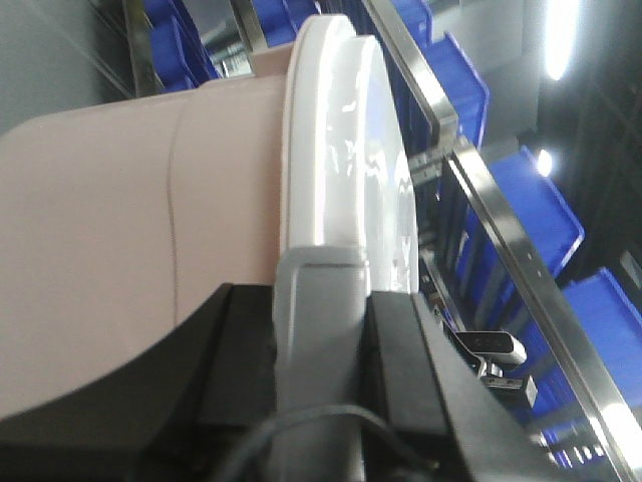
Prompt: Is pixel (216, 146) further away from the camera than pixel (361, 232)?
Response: yes

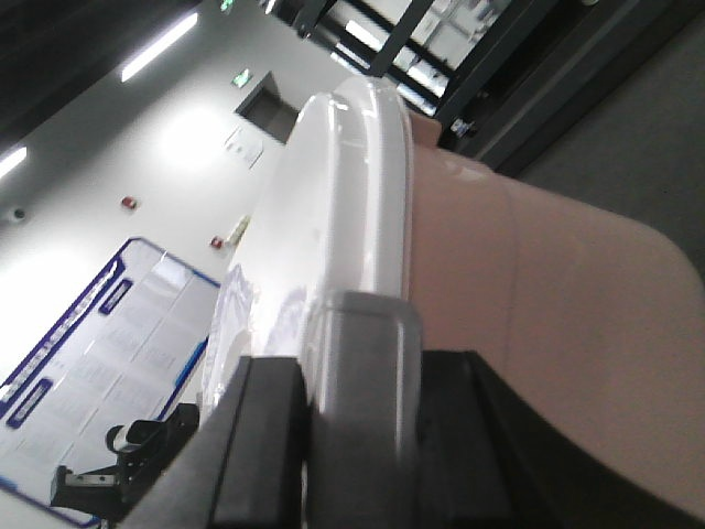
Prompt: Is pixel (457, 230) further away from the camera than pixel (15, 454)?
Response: no

